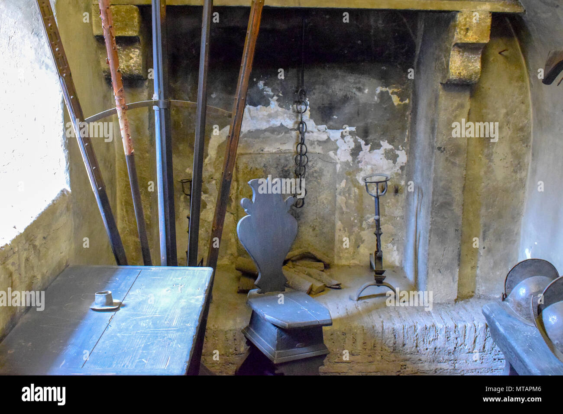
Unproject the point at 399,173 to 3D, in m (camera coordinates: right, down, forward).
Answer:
(0.94, -0.27, 4.04)

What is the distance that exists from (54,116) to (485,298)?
10.1 ft

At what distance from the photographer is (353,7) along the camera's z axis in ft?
10.4

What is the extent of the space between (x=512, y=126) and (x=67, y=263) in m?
2.98

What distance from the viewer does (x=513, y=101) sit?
3496 mm

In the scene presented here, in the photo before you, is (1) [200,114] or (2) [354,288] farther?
(2) [354,288]

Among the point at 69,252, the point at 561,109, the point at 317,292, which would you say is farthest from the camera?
the point at 317,292

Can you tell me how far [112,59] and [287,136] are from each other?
178 centimetres

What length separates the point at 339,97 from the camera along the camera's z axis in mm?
3908

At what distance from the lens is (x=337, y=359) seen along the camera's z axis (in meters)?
3.35

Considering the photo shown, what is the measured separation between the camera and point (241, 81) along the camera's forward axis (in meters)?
2.77

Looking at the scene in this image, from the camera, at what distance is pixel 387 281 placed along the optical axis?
3.90 meters

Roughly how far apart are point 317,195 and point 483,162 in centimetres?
126

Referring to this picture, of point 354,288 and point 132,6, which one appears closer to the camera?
point 132,6

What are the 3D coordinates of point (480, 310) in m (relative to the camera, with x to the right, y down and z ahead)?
(1.39, 0.72, 3.54)

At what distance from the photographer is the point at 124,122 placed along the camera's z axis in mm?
2482

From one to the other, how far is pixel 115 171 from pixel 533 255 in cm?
291

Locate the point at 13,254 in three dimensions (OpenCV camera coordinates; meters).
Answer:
(-1.02, 0.18, 1.93)

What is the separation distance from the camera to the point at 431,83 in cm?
352

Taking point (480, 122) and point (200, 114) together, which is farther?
point (480, 122)

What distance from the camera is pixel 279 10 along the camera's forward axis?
347cm

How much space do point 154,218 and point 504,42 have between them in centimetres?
270

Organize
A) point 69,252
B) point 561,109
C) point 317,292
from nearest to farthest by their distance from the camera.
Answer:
1. point 69,252
2. point 561,109
3. point 317,292
